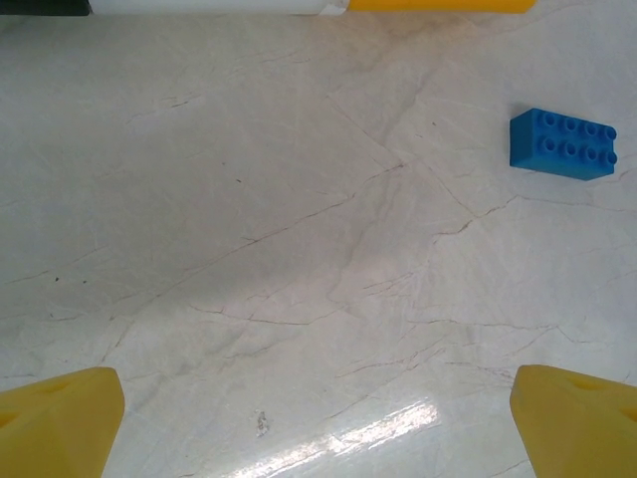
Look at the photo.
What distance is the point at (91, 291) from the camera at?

Roughly 17.9 centimetres

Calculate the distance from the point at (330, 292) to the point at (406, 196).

Roughly 7.2 centimetres

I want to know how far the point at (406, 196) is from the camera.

Roughly 22.7 centimetres

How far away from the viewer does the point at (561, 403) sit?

Roughly 7.6 centimetres

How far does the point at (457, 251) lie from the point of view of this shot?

Roughly 23.2 centimetres

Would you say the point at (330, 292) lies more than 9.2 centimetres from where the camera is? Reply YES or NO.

YES

